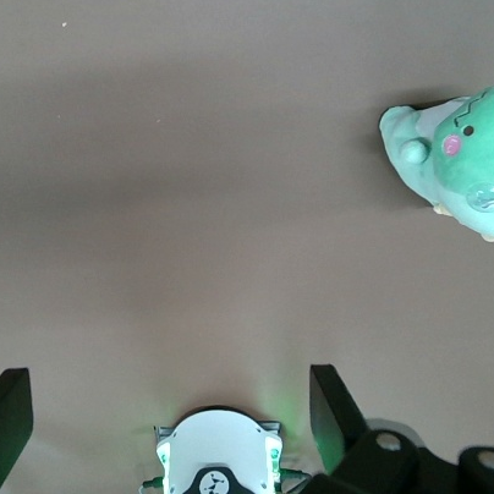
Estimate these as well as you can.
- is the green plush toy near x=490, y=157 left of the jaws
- No.
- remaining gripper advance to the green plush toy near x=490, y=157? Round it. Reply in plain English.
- Along where the gripper points, the separation between its tips and the green plush toy near x=490, y=157 is 20 centimeters.
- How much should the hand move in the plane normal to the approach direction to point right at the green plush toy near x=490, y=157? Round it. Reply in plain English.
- The in-plane displacement from the gripper axis to the green plush toy near x=490, y=157 amounts to 23 centimeters right and 7 centimeters up.
